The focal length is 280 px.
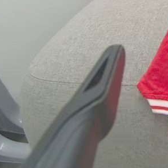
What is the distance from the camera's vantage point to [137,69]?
0.338 meters

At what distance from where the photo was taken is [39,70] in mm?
443

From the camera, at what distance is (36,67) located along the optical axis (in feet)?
1.482

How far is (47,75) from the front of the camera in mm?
424

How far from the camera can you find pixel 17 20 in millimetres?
781

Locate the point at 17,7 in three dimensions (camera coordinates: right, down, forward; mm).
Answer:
(-164, -196, 775)

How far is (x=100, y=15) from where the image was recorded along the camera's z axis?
0.469 meters

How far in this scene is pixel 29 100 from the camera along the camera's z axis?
0.446 m

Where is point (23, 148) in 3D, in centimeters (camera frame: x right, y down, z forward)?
(-12.4, 13.9, 72.9)

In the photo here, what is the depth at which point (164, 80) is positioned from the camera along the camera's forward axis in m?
0.287

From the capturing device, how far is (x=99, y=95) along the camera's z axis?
8.5cm

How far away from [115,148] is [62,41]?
0.186 metres

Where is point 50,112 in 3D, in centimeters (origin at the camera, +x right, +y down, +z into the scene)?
(-4.0, 3.6, 41.2)
